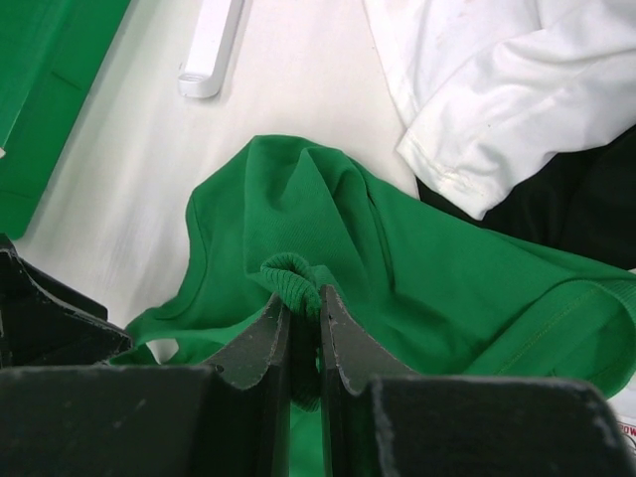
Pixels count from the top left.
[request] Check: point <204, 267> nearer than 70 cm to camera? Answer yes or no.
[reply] yes
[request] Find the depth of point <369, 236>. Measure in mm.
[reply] 282
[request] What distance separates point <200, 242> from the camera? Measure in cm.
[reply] 31.1
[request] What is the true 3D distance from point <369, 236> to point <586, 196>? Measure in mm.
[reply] 133
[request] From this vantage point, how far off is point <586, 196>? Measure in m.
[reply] 0.217
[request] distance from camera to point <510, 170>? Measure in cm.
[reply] 24.0
